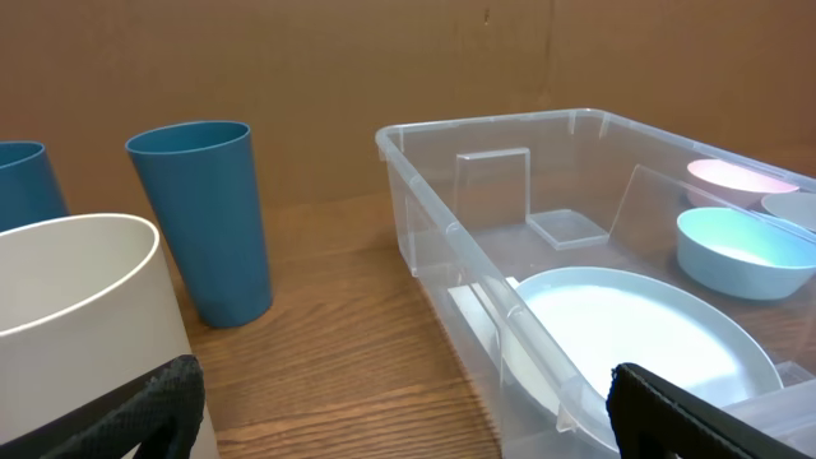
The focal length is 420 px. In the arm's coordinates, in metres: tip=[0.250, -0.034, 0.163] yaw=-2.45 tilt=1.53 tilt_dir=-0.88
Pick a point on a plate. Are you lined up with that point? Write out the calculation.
Plate: pixel (619, 318)
Going straight down, the gripper lands: below the image
Gap right in the image ≈ 0.170 m
Gap up in the image ≈ 0.198 m
Image right, in the arm's axes = (cos(yaw), sin(yaw)) = (cos(-2.45), sin(-2.45)) = (-0.770, -0.638)
Image up, in the arm's axes = (-sin(yaw), cos(yaw)) = (0.638, -0.770)
Move = gap right × image right + gap up × image up = 0.170 × (-0.770, -0.638) + 0.198 × (0.638, -0.770) = (-0.005, -0.261) m
Goal = tip + move = (0.250, -0.034) + (-0.005, -0.261) = (0.245, -0.295) m
Length of the move = √((-0.005)² + (-0.261)²) = 0.261 m
Lined up (within 0.02 m)? 0.261 ≥ 0.02, so no
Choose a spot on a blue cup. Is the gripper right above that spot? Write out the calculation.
Blue cup: pixel (191, 157)
Going straight down, the gripper lands: below the image
Gap right in the image ≈ -0.153 m
Gap up in the image ≈ 0.211 m
Image right, in the arm's axes = (cos(yaw), sin(yaw)) = (cos(-2.45), sin(-2.45)) = (-0.770, -0.638)
Image up, in the arm's axes = (-sin(yaw), cos(yaw)) = (0.638, -0.770)
Move = gap right × image right + gap up × image up = -0.153 × (-0.770, -0.638) + 0.211 × (0.638, -0.770) = (0.252, -0.065) m
Goal = tip + move = (0.250, -0.034) + (0.252, -0.065) = (0.502, -0.099) m
Length of the move = √(0.252² + (-0.065)²) = 0.260 m
Lined up (within 0.02 m)? 0.260 ≥ 0.02, so no
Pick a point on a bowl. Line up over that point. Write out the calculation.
Bowl: pixel (741, 255)
Going straight down, the gripper lands: below the image
Gap right in the image ≈ 0.278 m
Gap up in the image ≈ 0.226 m
Image right, in the arm's axes = (cos(yaw), sin(yaw)) = (cos(-2.45), sin(-2.45)) = (-0.770, -0.638)
Image up, in the arm's axes = (-sin(yaw), cos(yaw)) = (0.638, -0.770)
Move = gap right × image right + gap up × image up = 0.278 × (-0.770, -0.638) + 0.226 × (0.638, -0.770) = (-0.070, -0.351) m
Goal = tip + move = (0.250, -0.034) + (-0.070, -0.351) = (0.180, -0.385) m
Length of the move = √((-0.070)² + (-0.351)²) = 0.358 m
Lined up before moving (within 0.02 m)? 0.358 ≥ 0.02, so no
